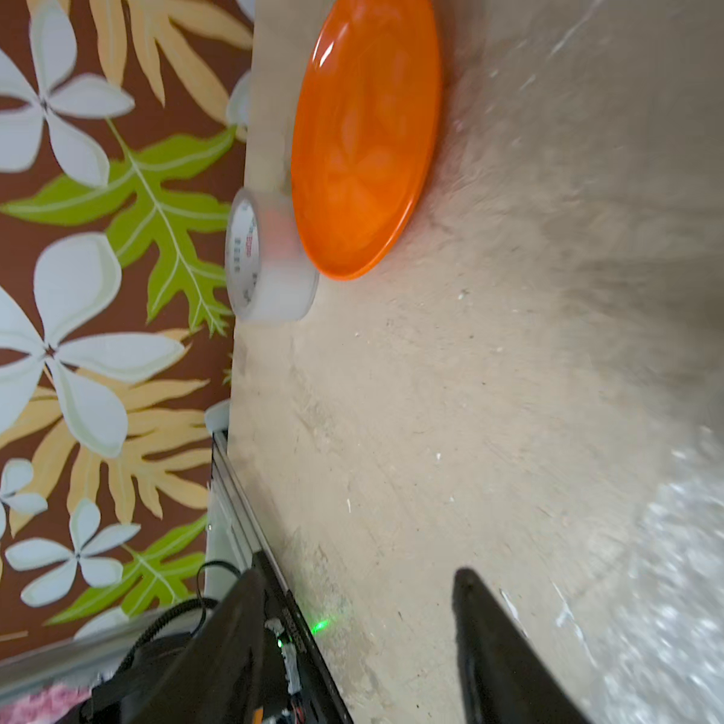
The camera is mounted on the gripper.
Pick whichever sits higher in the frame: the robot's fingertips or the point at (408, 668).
The robot's fingertips
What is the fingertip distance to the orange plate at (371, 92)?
About 22.9 centimeters
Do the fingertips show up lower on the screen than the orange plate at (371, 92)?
Yes
